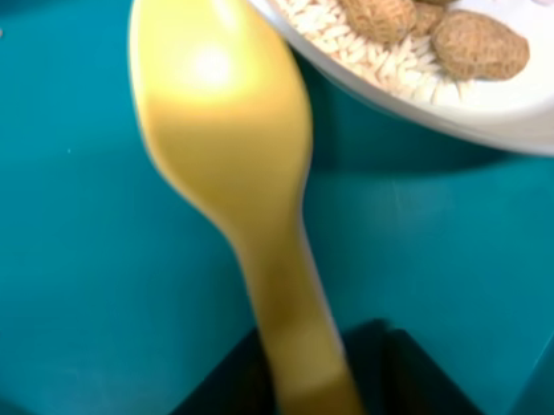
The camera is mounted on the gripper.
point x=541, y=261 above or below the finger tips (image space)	above
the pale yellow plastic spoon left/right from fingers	left by 0.021 meters
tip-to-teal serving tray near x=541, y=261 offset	right by 0.053 meters, up by 0.012 meters, forward by 0.017 meters
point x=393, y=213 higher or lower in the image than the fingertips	higher
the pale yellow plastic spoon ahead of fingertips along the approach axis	0.013 meters
